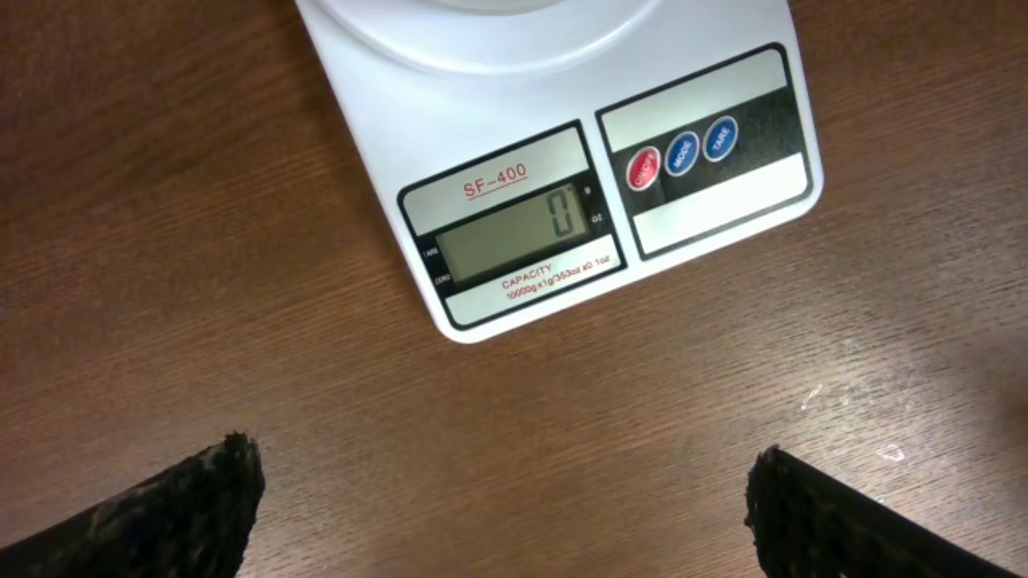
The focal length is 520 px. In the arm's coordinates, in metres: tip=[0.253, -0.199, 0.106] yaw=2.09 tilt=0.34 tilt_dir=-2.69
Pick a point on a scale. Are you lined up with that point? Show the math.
Scale: at (583, 129)
Spot straight below the gripper: (505, 341)
Gap right in the picture: about 0.026 m
Gap up in the picture: about 0.078 m
Picture right, in the arm's axes = (cos(yaw), sin(yaw)) = (cos(2.09), sin(2.09)) = (-0.496, 0.868)
Picture up, in the arm's axes = (-sin(yaw), cos(yaw)) = (-0.868, -0.496)
Move = gap right * picture right + gap up * picture up = 0.026 * (-0.496, 0.868) + 0.078 * (-0.868, -0.496) = (-0.081, -0.016) m
Target = tip + move = (0.253, -0.199) + (-0.081, -0.016) = (0.172, -0.215) m
Length of the move = sqrt((-0.081)^2 + (-0.016)^2) = 0.083 m
Lined up (within 0.02 m)? 0.083 >= 0.02, so no
